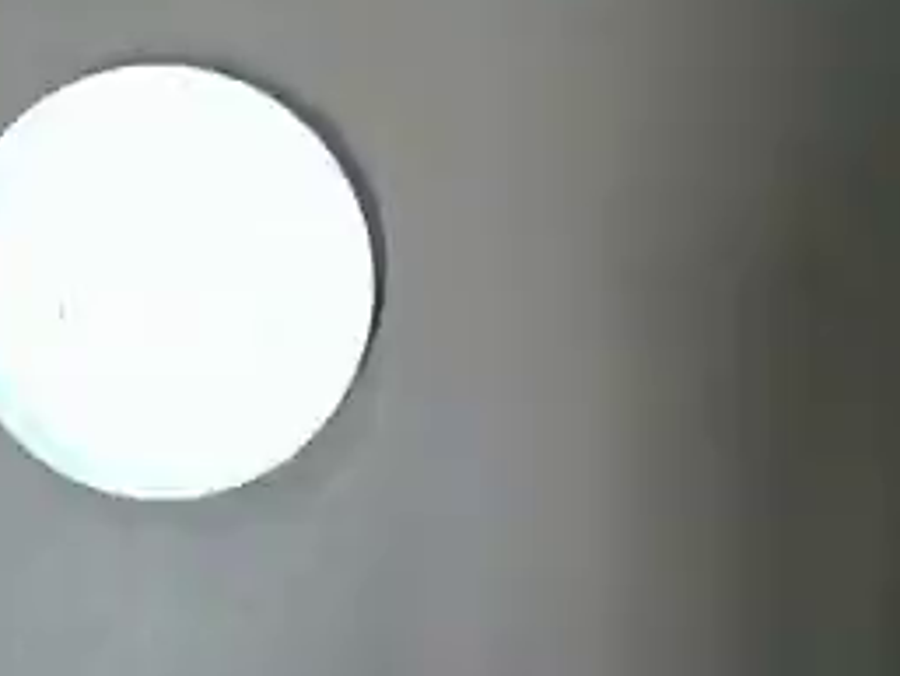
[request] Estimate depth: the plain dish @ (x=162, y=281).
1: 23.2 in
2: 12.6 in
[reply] 1
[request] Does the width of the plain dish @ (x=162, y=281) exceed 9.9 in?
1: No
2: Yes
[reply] 1
